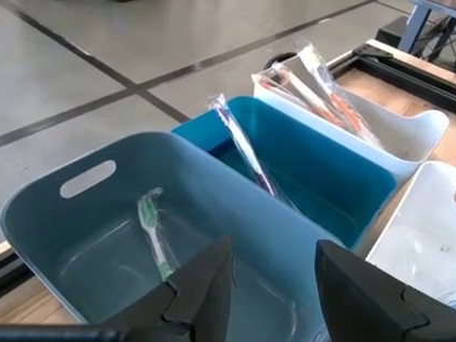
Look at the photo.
Input: Are the gripper and the blue bin seen at (339,186) aligned to within 5 centimetres?
Output: Nope.
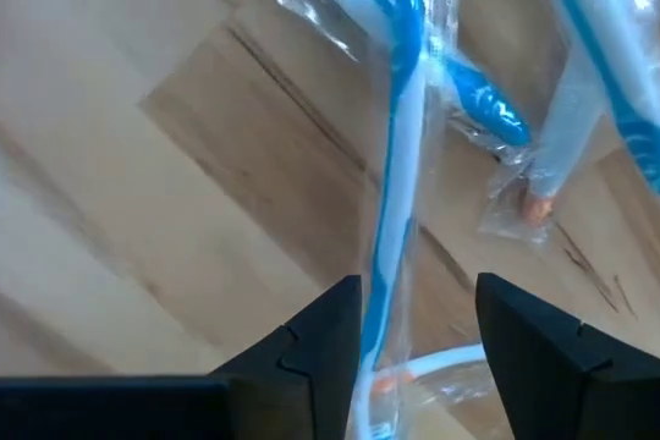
Input: Are the gripper and the toothbrush seen at (598,22) aligned to within 4 centimetres?
Output: Nope.
